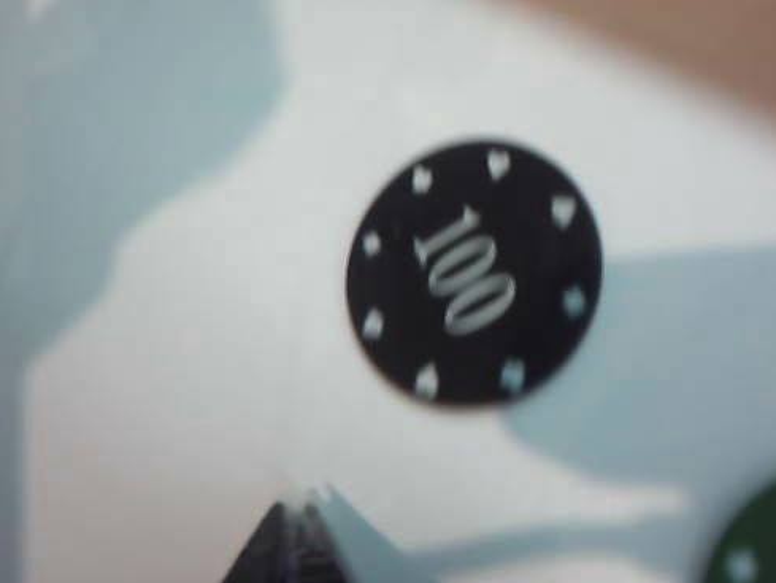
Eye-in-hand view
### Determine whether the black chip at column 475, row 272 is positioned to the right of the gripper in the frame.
yes

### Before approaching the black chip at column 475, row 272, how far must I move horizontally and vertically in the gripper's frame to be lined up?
right 2.5 centimeters, up 2.2 centimeters

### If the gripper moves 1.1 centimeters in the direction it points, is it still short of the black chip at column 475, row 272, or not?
yes

